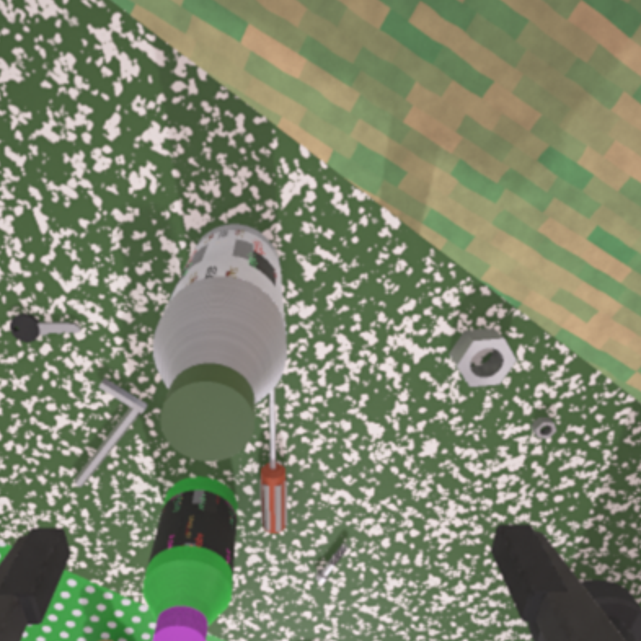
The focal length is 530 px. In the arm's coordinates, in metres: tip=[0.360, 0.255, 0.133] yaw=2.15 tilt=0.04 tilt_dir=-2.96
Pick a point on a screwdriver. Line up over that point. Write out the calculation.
Screwdriver: at (273, 481)
Spot straight below the gripper: (272, 317)
Offset right in the picture ≈ -0.001 m
Offset up in the picture ≈ -0.163 m
Picture right, in the arm's axes = (cos(yaw), sin(yaw)) = (cos(2.15), sin(2.15)) = (-0.547, 0.837)
Picture up, in the arm's axes = (-sin(yaw), cos(yaw)) = (-0.837, -0.547)
Move = offset right × picture right + offset up × picture up = -0.001 × (-0.547, 0.837) + (-0.163) × (-0.837, -0.547) = (0.137, 0.088) m
New position = tip + move = (0.360, 0.255) + (0.137, 0.088) = (0.497, 0.343) m
Length of the move = √(0.137² + 0.088²) = 0.163 m
Lined up before the move (within 0.02 m)? 0.163 ≥ 0.02, so no
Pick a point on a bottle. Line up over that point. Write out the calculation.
Bottle: at (221, 343)
Spot straight below the gripper: (272, 317)
Offset right in the picture ≈ -0.019 m
Offset up in the picture ≈ 0.000 m
Picture right, in the arm's axes = (cos(yaw), sin(yaw)) = (cos(2.15), sin(2.15)) = (-0.547, 0.837)
Picture up, in the arm's axes = (-sin(yaw), cos(yaw)) = (-0.837, -0.547)
Move = offset right × picture right + offset up × picture up = -0.019 × (-0.547, 0.837) + 0.000 × (-0.837, -0.547) = (0.010, -0.016) m
New position = tip + move = (0.360, 0.255) + (0.010, -0.016) = (0.370, 0.239) m
Length of the move = √(0.010² + (-0.016)²) = 0.019 m
Lined up before the move (within 0.02 m)? 0.019 < 0.02, so yes
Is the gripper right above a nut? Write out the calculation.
Nut: at (486, 369)
Spot straight below the gripper: (272, 317)
Offset right in the picture ≈ 0.139 m
Offset up in the picture ≈ -0.084 m
Picture right, in the arm's axes = (cos(yaw), sin(yaw)) = (cos(2.15), sin(2.15)) = (-0.547, 0.837)
Picture up, in the arm's axes = (-sin(yaw), cos(yaw)) = (-0.837, -0.547)
Move = offset right × picture right + offset up × picture up = 0.139 × (-0.547, 0.837) + (-0.084) × (-0.837, -0.547) = (-0.006, 0.162) m
New position = tip + move = (0.360, 0.255) + (-0.006, 0.162) = (0.354, 0.417) m
Length of the move = √((-0.006)² + 0.162²) = 0.162 m
Lined up (within 0.02 m)? 0.162 ≥ 0.02, so no
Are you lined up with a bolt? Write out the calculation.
Bolt: at (331, 563)
Spot straight below the gripper: (272, 317)
Offset right in the picture ≈ 0.043 m
Offset up in the picture ≈ -0.254 m
Picture right, in the arm's axes = (cos(yaw), sin(yaw)) = (cos(2.15), sin(2.15)) = (-0.547, 0.837)
Picture up, in the arm's axes = (-sin(yaw), cos(yaw)) = (-0.837, -0.547)
Move = offset right × picture right + offset up × picture up = 0.043 × (-0.547, 0.837) + (-0.254) × (-0.837, -0.547) = (0.189, 0.175) m
New position = tip + move = (0.360, 0.255) + (0.189, 0.175) = (0.549, 0.430) m
Length of the move = √(0.189² + 0.175²) = 0.258 m
Lined up (within 0.02 m)? 0.258 ≥ 0.02, so no
